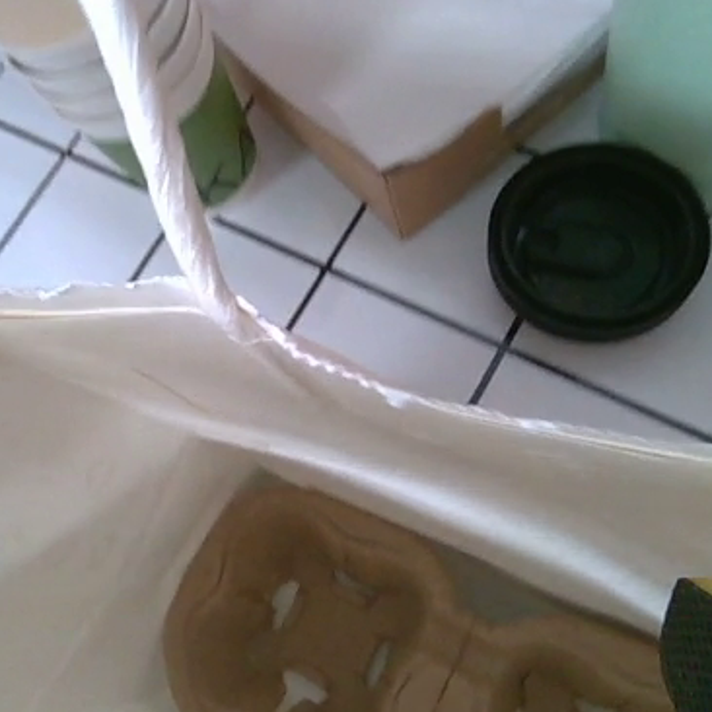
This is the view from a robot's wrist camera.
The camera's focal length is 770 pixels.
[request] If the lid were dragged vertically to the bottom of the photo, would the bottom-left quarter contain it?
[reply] No
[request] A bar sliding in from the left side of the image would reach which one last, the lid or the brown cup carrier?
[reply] The lid
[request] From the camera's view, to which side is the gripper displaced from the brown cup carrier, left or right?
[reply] Left
